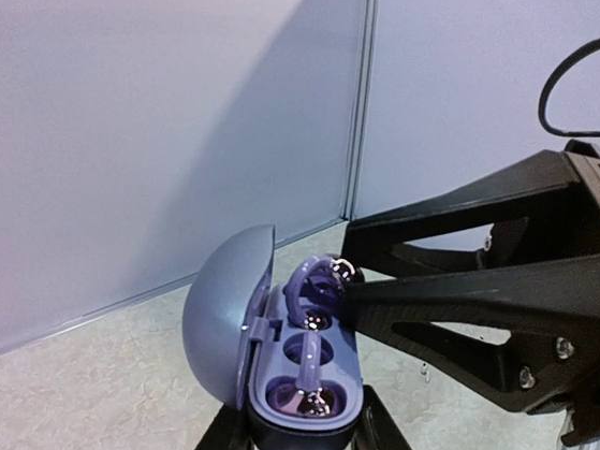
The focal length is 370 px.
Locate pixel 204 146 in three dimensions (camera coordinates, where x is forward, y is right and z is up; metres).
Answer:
(0.678, -0.184, 0.150)

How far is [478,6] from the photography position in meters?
0.675

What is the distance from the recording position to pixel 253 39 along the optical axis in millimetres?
663

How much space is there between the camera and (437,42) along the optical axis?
30.65 inches

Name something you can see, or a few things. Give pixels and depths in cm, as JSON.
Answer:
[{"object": "purple charging case", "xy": [281, 396], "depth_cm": 7.7}]

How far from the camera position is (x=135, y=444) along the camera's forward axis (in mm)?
376

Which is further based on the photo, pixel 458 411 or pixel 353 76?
pixel 353 76

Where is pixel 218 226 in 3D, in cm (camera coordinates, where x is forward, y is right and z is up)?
(77.3, -17.5, -0.3)

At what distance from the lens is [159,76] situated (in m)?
0.555

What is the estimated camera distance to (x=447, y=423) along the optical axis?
0.439 metres

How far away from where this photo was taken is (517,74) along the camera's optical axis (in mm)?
664

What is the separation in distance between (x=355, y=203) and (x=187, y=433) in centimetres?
83.3

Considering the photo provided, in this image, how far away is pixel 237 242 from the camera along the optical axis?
0.100 metres

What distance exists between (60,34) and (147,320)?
0.493 m

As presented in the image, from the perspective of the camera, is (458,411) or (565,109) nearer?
(458,411)

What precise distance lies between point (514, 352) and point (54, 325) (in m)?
0.689

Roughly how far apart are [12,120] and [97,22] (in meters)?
0.196

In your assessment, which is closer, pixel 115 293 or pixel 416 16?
pixel 115 293
